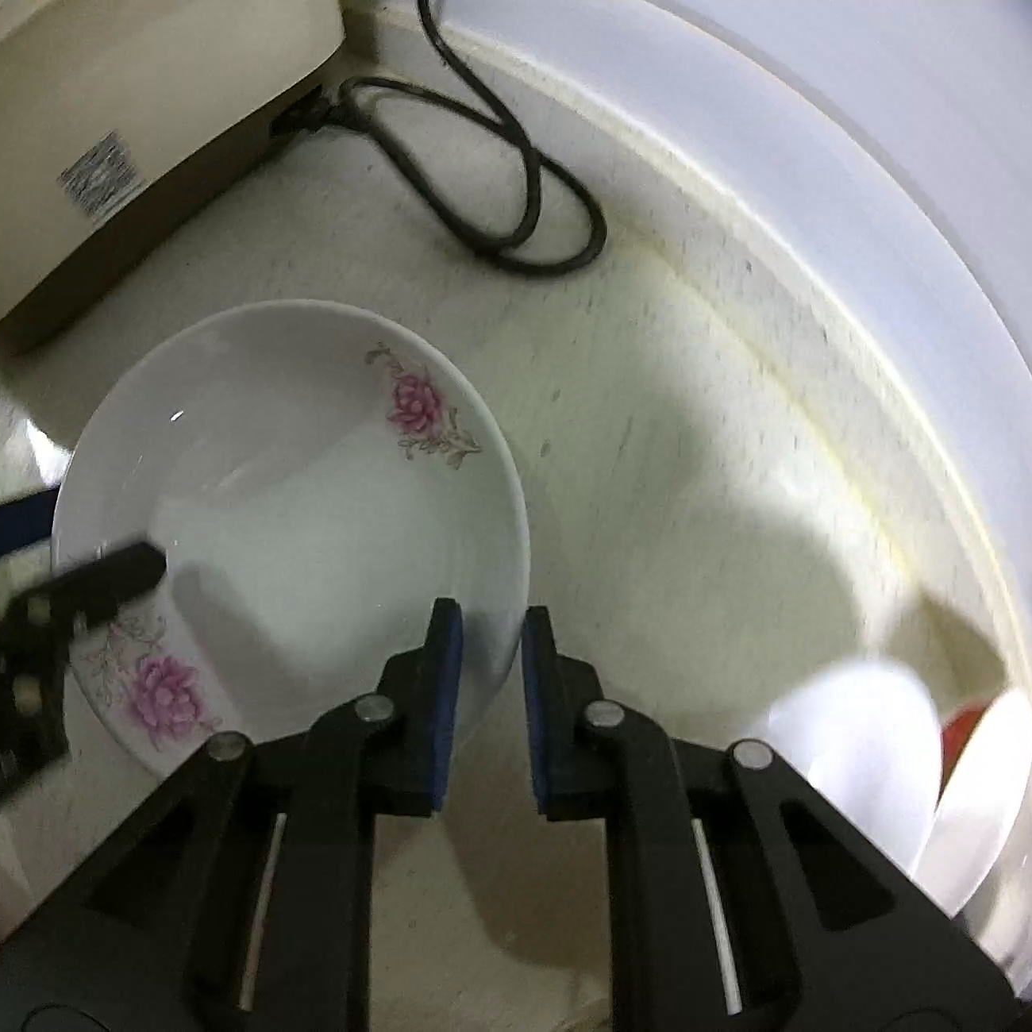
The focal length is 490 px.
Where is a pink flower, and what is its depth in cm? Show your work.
Pixel: (417, 402)
Opposite edges: (411, 435), (422, 375)
Size in the image = sqrt((422 - 411)**2 + (435 - 375)**2) = 61 px
Actual size ~ 1.8 cm
Depth = focal length * actual size / size in the image = 490 * 1.8 / 61 = 14.5 cm
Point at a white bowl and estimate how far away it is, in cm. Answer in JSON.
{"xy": [321, 478], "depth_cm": 14.3}
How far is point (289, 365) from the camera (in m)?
0.133
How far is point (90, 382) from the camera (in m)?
0.147
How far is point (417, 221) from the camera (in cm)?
17.5
